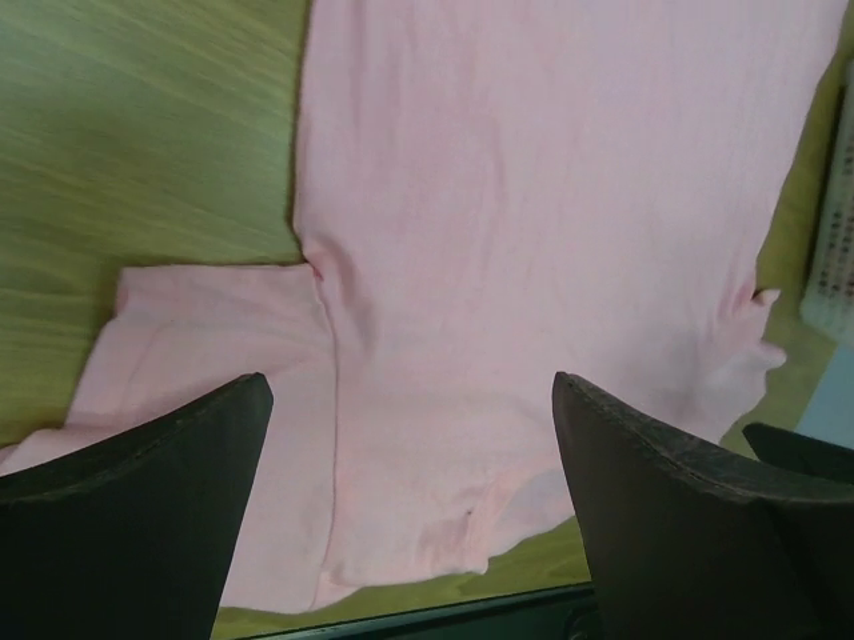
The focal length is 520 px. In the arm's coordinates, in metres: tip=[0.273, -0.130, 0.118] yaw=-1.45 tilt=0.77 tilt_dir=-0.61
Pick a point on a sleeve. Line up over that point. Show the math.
Sleeve: pixel (200, 348)
Spot straight below the gripper: (286, 296)
Offset right in the image ≈ -0.038 m
Offset up in the image ≈ -0.017 m
Image right, in the arm's axes = (cos(yaw), sin(yaw)) = (cos(-1.45), sin(-1.45)) = (0.121, -0.993)
Image up, in the arm's axes = (-sin(yaw), cos(yaw)) = (0.993, 0.121)
Move = offset right · image right + offset up · image up = -0.038 · (0.121, -0.993) + (-0.017) · (0.993, 0.121) = (-0.021, 0.036) m
Target = tip + move = (0.273, -0.130) + (-0.021, 0.036) = (0.252, -0.094) m
Distance to move = √((-0.021)² + 0.036²) = 0.042 m
Lined up before the move (within 0.02 m)? 0.042 ≥ 0.02, so no
